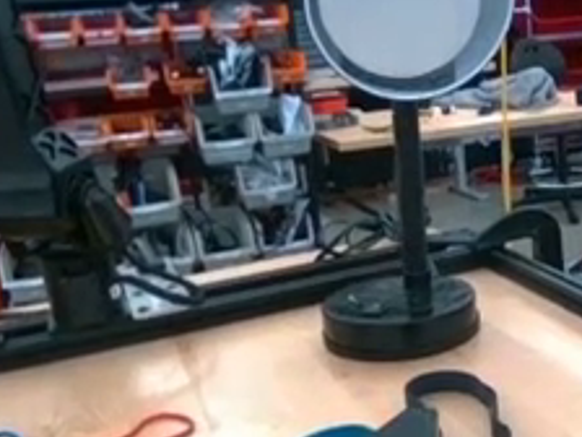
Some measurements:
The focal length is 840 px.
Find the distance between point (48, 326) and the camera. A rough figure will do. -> About 77 centimetres.
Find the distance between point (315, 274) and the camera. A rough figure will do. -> About 81 centimetres.
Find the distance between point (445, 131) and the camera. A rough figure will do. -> About 237 centimetres.
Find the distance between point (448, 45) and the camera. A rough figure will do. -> About 51 centimetres.
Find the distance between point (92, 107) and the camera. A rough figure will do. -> About 236 centimetres.
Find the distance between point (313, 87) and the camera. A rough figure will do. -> About 248 centimetres.
